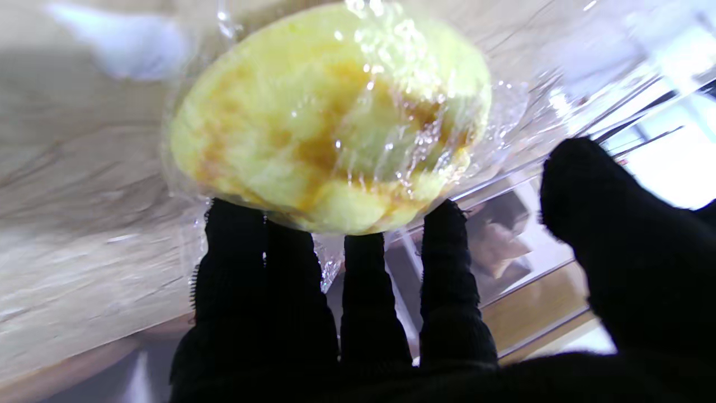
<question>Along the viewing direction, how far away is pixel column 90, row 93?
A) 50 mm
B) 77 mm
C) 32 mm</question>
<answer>B) 77 mm</answer>
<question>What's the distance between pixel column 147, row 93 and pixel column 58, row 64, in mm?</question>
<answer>19 mm</answer>
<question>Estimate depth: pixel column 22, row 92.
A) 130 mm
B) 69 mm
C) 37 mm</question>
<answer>B) 69 mm</answer>
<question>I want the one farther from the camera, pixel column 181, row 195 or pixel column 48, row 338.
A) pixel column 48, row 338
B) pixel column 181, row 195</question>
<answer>A) pixel column 48, row 338</answer>
